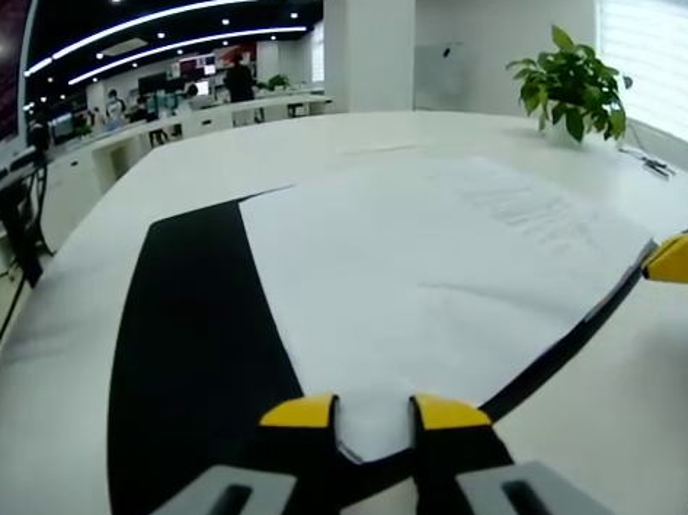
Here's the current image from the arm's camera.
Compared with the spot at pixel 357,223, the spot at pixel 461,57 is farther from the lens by 231.4 centimetres.
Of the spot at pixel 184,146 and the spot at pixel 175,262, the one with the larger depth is the spot at pixel 184,146.
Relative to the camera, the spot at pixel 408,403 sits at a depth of 11.8 centimetres.
